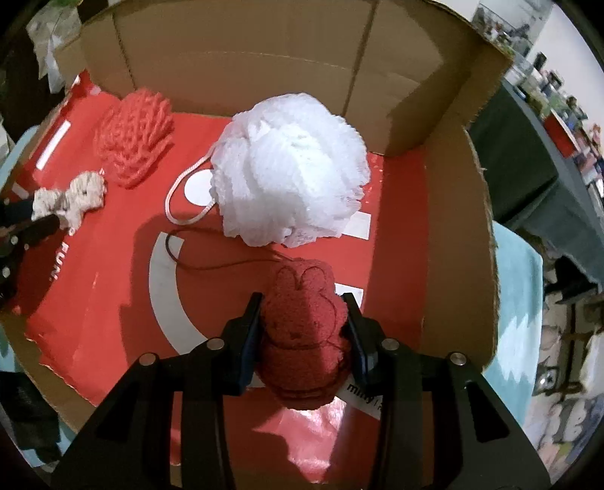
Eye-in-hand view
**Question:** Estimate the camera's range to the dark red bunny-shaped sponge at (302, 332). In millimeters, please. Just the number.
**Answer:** 83

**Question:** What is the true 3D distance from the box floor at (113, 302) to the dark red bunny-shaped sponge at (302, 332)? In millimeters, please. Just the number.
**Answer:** 129

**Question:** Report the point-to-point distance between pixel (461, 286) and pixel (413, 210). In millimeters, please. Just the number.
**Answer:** 73

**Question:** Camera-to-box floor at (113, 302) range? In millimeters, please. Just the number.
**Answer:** 114

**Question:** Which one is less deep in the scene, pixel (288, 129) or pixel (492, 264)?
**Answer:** pixel (492, 264)

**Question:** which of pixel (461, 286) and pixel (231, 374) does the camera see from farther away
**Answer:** pixel (461, 286)

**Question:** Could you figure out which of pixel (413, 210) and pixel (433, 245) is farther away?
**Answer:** pixel (413, 210)

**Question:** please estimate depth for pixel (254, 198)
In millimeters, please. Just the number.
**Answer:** 105

